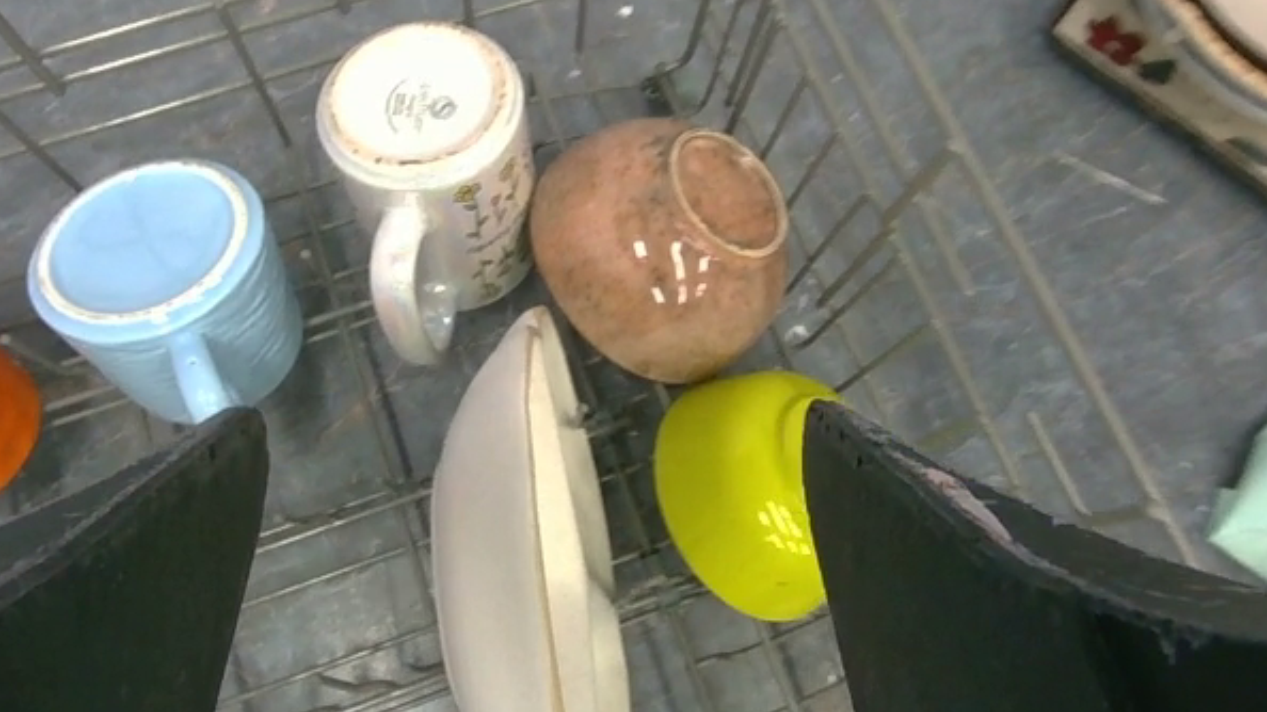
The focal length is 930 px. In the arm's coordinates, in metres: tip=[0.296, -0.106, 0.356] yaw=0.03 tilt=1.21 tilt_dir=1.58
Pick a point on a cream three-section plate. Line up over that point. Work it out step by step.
Cream three-section plate: at (532, 636)
Going straight down, the gripper lands at: (524, 506)
Gap right in the picture ≈ 0.002 m
Gap up in the picture ≈ -0.034 m
Picture right, in the arm's axes = (cos(yaw), sin(yaw)) = (cos(0.03), sin(0.03)) = (1.000, 0.030)
Picture up, in the arm's axes = (-sin(yaw), cos(yaw)) = (-0.030, 1.000)
Move = gap right × picture right + gap up × picture up = 0.002 × (1.000, 0.030) + (-0.034) × (-0.030, 1.000) = (0.003, -0.034) m
Target = tip + move = (0.296, -0.106) + (0.003, -0.034) = (0.299, -0.140) m
Length of the move = √(0.003² + (-0.034)²) = 0.034 m
Lined up before the move (within 0.02 m)? 0.034 ≥ 0.02, so no
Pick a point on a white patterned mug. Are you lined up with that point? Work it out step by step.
White patterned mug: at (419, 109)
Going straight down, the gripper lands at: (524, 506)
Gap right in the picture ≈ -0.041 m
Gap up in the picture ≈ 0.170 m
Picture right, in the arm's axes = (cos(yaw), sin(yaw)) = (cos(0.03), sin(0.03)) = (1.000, 0.030)
Picture up, in the arm's axes = (-sin(yaw), cos(yaw)) = (-0.030, 1.000)
Move = gap right × picture right + gap up × picture up = -0.041 × (1.000, 0.030) + 0.170 × (-0.030, 1.000) = (-0.046, 0.169) m
Target = tip + move = (0.296, -0.106) + (-0.046, 0.169) = (0.250, 0.063) m
Length of the move = √((-0.046)² + 0.169²) = 0.175 m
Lined up (within 0.02 m)? 0.175 ≥ 0.02, so no
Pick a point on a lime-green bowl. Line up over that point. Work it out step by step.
Lime-green bowl: at (732, 425)
Going straight down, the gripper lands at: (524, 506)
Gap right in the picture ≈ 0.088 m
Gap up in the picture ≈ 0.047 m
Picture right, in the arm's axes = (cos(yaw), sin(yaw)) = (cos(0.03), sin(0.03)) = (1.000, 0.030)
Picture up, in the arm's axes = (-sin(yaw), cos(yaw)) = (-0.030, 1.000)
Move = gap right × picture right + gap up × picture up = 0.088 × (1.000, 0.030) + 0.047 × (-0.030, 1.000) = (0.087, 0.050) m
Target = tip + move = (0.296, -0.106) + (0.087, 0.050) = (0.383, -0.056) m
Length of the move = √(0.087² + 0.050²) = 0.100 m
Lined up before the move (within 0.02 m)? 0.100 ≥ 0.02, so no
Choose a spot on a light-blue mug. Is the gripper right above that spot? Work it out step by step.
Light-blue mug: at (161, 290)
Going straight down, the gripper lands at: (524, 506)
Gap right in the picture ≈ -0.147 m
Gap up in the picture ≈ 0.100 m
Picture right, in the arm's axes = (cos(yaw), sin(yaw)) = (cos(0.03), sin(0.03)) = (1.000, 0.030)
Picture up, in the arm's axes = (-sin(yaw), cos(yaw)) = (-0.030, 1.000)
Move = gap right × picture right + gap up × picture up = -0.147 × (1.000, 0.030) + 0.100 × (-0.030, 1.000) = (-0.150, 0.096) m
Target = tip + move = (0.296, -0.106) + (-0.150, 0.096) = (0.146, -0.010) m
Length of the move = √((-0.150)² + 0.096²) = 0.178 m
Lined up (within 0.02 m)? 0.178 ≥ 0.02, so no
